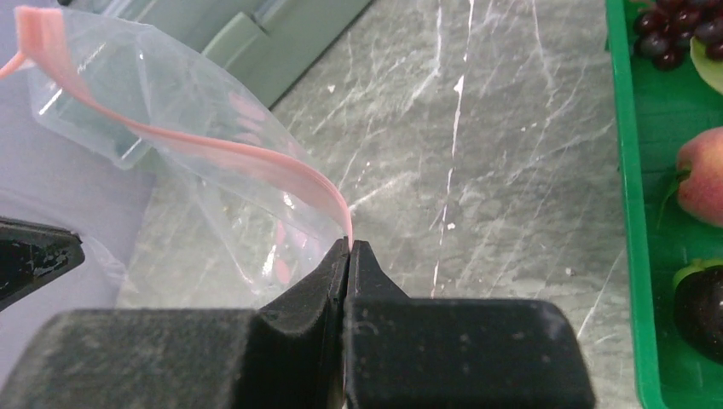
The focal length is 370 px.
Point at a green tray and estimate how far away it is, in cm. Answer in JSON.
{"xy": [668, 106], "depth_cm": 31.9}
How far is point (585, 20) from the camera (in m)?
0.38
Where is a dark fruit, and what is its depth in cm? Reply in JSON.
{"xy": [699, 279], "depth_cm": 24.1}
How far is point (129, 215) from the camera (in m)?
0.61
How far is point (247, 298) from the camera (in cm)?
46.3
